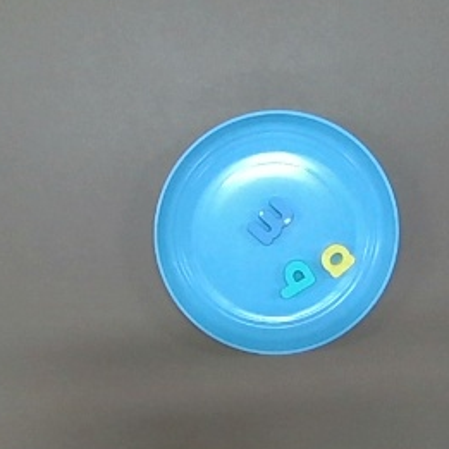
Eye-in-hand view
- Quick check: width of the blue plate at (276, 215)?
- 0.197 meters
- Looking at this photo, what's the depth of the blue plate at (276, 215)?
- 0.553 meters
